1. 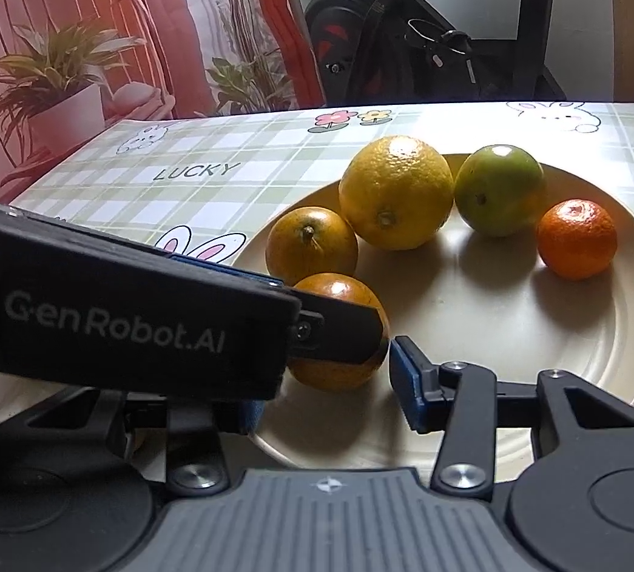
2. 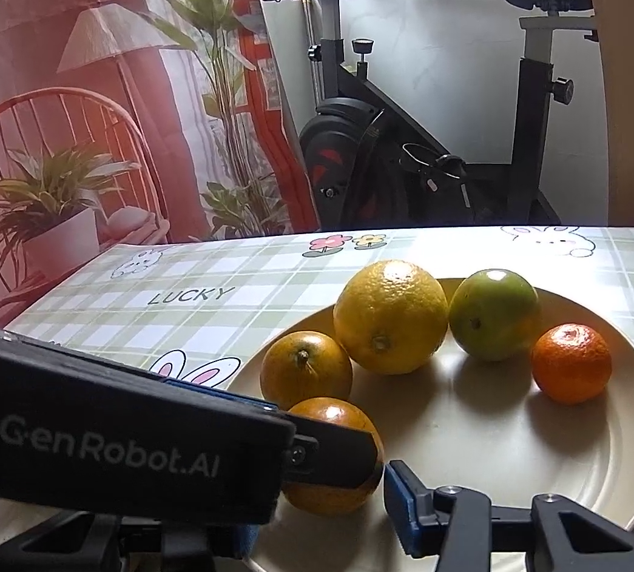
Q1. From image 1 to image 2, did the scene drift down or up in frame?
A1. down

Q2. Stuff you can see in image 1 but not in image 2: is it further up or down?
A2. down

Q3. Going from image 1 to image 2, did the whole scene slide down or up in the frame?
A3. down

